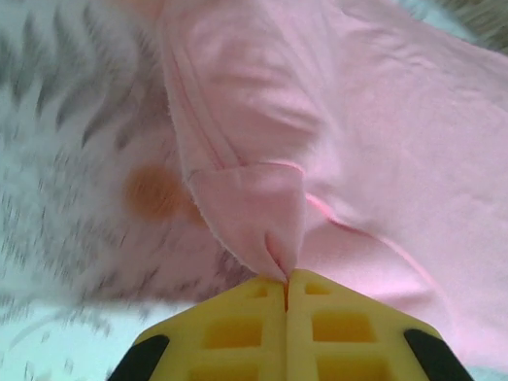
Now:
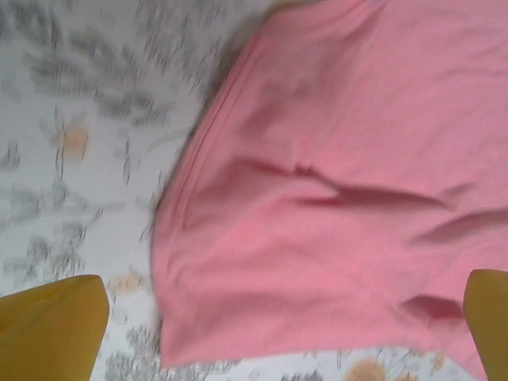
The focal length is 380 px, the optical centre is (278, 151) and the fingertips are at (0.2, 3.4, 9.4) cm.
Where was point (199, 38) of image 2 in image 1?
[58, 224]
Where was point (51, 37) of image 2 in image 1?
out of view
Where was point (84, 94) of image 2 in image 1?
out of view
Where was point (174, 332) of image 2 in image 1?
out of view
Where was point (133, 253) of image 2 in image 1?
out of view
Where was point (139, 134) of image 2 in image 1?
[0, 333]
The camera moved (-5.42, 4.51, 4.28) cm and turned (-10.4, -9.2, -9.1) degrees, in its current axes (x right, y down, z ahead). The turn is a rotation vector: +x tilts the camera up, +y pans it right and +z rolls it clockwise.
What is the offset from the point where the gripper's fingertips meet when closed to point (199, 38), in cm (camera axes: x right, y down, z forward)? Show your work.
In image 1: (58, 224)
Lens distortion: small
Without the rotation = (58, 224) rotated by (10.4, 9.2, 9.1) degrees = (132, 124)
Parallax in y = 124 - 38 = 86 px
Pixels from centre = 124 - 151 = -27 px
Depth = (focal length * move down - pixels from centre * move ahead) / parallax = (380 * 4.51 - (-27) * 4.28) / 86 = (1713.8 - (-115.56)) / 86 = 1829.36 / 86 = 21.3 cm
Right of the camera = (x - centre x) * depth / focal length = (199 - 278) * 21.3 / 380 = -4.4 cm
Down from the camera = (y - centre y) * depth / focal length = (38 - 151) * 21.3 / 380 = -6.3 cm
From the fingertips = (right, down, depth) - fingertips = (-4.4, -6.3, 21.3) - (0.2, 3.4, 9.4) = (-4.6, -9.7, 11.9) cm
Would closing now pinch that exact spot? no
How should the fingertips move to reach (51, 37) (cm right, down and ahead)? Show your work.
In image 1: out of view, so can't triangulate
Depth ≈ 17.8 cm
Right of the camera = (x - centre x) * depth / focal length = (51 - 278) * 17.8 / 380 = -10.6 cm
Down from the camera = (y - centre y) * depth / focal length = (37 - 151) * 17.8 / 380 = -5.3 cm
From the fingertips = (right, down, depth) - fingertips = (-10.6, -5.3, 17.8) - (0.2, 3.4, 9.4) = (-10.8, -8.7, 8.4) cm
Would closing now pinch that exact spot? no
